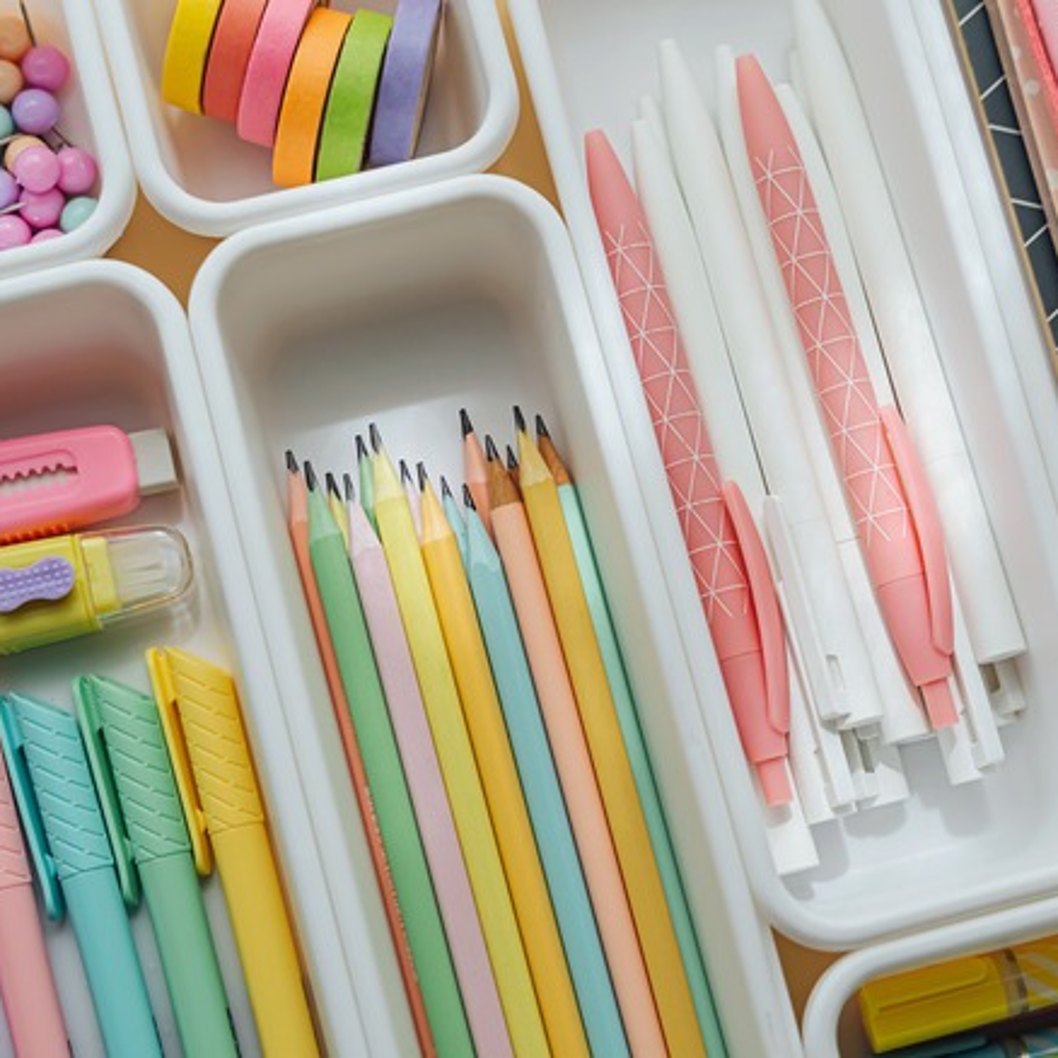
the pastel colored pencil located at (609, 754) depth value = 20.0 inches.
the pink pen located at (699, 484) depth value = 19.6 inches.
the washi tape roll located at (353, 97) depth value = 19.9 inches.
